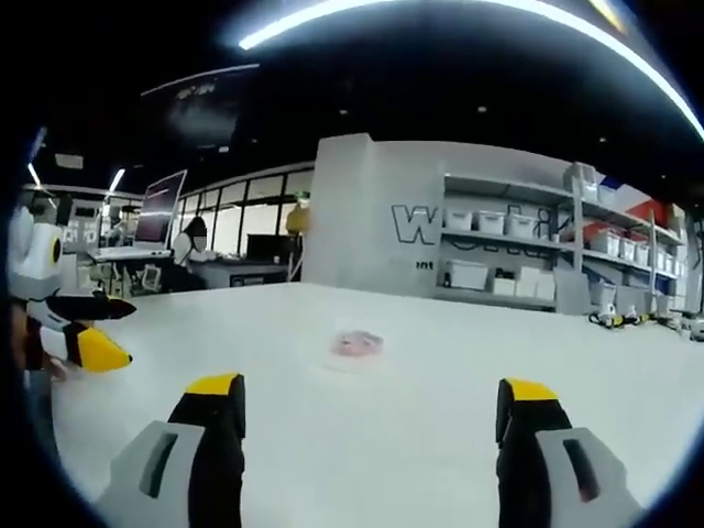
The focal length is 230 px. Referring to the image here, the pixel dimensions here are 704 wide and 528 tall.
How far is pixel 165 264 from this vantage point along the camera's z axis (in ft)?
1.971

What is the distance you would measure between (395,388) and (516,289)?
2310 mm

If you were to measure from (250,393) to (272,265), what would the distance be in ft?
8.609

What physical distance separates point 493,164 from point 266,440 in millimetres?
3290

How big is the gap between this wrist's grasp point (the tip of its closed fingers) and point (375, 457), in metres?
0.094

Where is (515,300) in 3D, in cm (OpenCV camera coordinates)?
(148.8, 24.9, 197.9)

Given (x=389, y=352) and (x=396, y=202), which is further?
(x=396, y=202)

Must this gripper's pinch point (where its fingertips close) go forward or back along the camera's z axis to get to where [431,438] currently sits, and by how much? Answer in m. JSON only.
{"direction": "forward", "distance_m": 0.044}

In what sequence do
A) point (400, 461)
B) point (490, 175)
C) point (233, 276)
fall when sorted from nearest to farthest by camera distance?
point (400, 461)
point (233, 276)
point (490, 175)

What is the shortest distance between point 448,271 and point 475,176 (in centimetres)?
108.0

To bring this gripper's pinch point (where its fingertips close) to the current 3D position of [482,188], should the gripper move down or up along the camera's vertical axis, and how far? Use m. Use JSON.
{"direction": "up", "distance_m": 1.025}

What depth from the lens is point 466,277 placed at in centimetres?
226.9

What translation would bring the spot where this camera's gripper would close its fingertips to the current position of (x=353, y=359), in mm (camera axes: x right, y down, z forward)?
(-30, 76, 225)

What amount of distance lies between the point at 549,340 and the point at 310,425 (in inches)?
23.43

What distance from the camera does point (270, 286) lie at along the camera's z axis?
3.315ft

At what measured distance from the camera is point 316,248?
294.3 cm

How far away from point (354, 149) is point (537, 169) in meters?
2.497

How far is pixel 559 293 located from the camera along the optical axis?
118.6cm

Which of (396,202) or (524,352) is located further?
(396,202)

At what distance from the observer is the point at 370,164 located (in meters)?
2.844

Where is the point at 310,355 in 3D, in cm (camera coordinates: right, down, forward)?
(-8.6, 12.6, 34.6)

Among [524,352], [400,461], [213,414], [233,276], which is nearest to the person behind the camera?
[213,414]

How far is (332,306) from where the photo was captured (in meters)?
0.750

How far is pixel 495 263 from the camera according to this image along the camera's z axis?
8.240 feet

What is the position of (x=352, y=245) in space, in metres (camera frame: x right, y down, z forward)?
(-0.158, -0.365, 2.830)

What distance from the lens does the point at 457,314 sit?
77.5cm

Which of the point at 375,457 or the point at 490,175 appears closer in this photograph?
the point at 375,457
